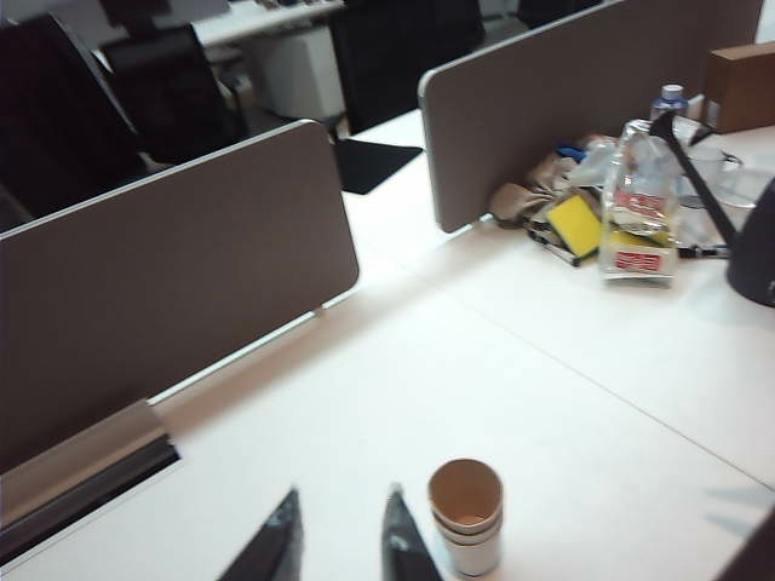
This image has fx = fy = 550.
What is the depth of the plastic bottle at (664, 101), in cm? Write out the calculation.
Real size ≈ 5.6 cm
Edge pixels: (652, 103), (684, 99)
Size in pixels = sqrt((684 - 652)^2 + (103 - 99)^2) = 32 px
Depth = focal length * real size / size in pixels = 550 * 5.6 / 32 = 96.2 cm
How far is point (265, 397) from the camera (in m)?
0.871
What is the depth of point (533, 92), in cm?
108.4
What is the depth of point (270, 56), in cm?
438.7
